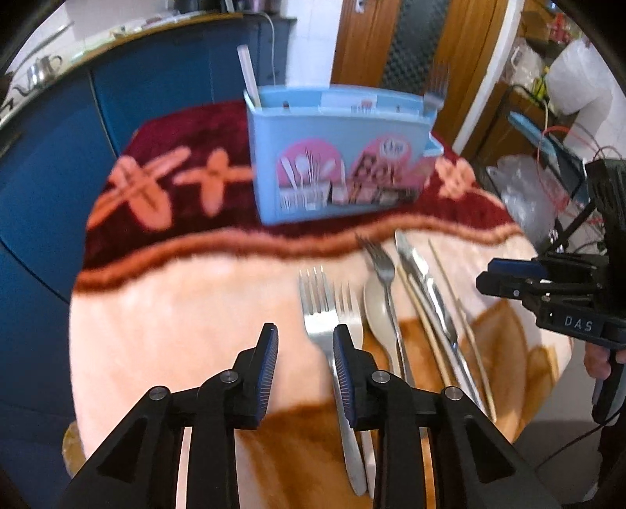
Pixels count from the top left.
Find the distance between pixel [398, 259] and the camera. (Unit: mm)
207mm
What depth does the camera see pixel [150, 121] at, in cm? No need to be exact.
32cm
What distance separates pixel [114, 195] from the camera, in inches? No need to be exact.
8in
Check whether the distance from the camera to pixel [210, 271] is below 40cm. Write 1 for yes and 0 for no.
1
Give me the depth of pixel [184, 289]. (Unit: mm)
172mm
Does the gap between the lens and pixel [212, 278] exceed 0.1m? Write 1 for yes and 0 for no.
1
